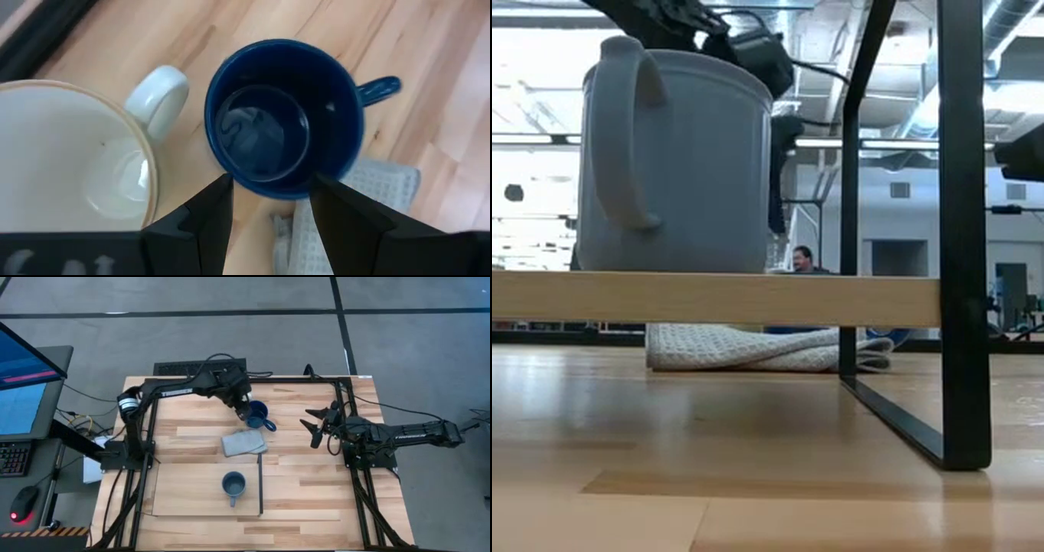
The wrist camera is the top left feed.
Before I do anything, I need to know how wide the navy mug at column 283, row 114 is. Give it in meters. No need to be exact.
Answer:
Edge to edge, the navy mug at column 283, row 114 spans 0.10 m.
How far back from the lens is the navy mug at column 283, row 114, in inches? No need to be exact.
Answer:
In this image, the depth of the navy mug at column 283, row 114 is roughly 8 in.
